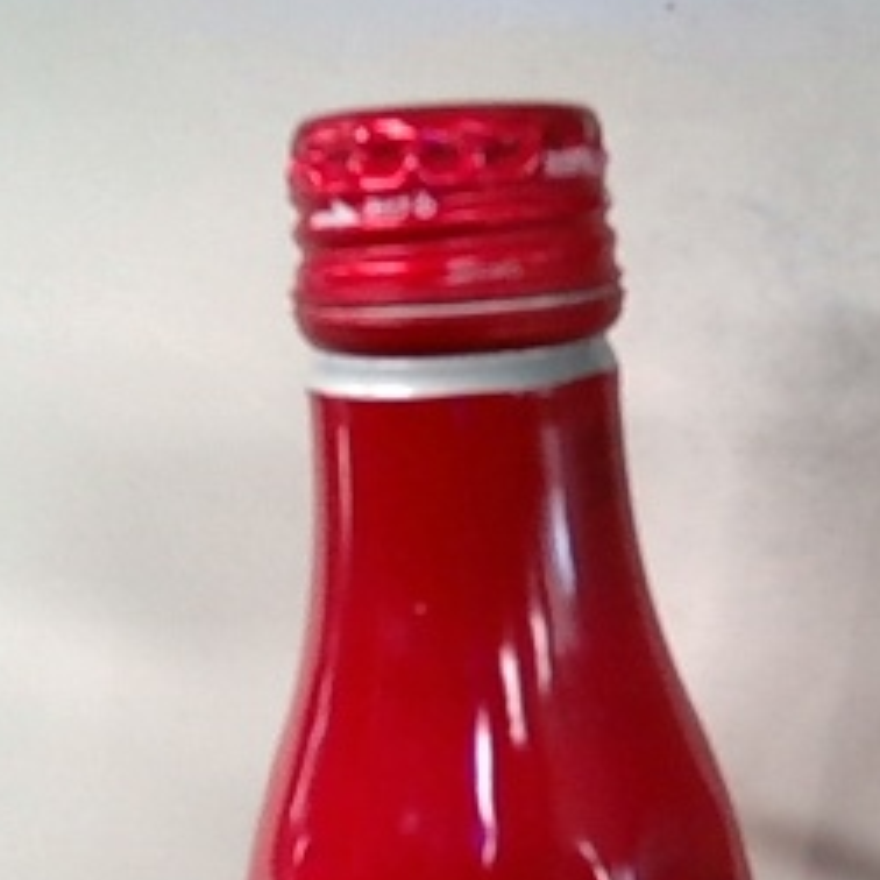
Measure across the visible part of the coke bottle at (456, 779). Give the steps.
Physical size ≈ 4.0 cm
Edge pixels: (272, 786), (718, 770)
Apparent size = √((718 − 272)² + (786 − 770)²) = 446 px
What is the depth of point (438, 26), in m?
0.202
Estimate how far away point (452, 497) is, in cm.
10.8
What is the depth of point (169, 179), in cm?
21.8
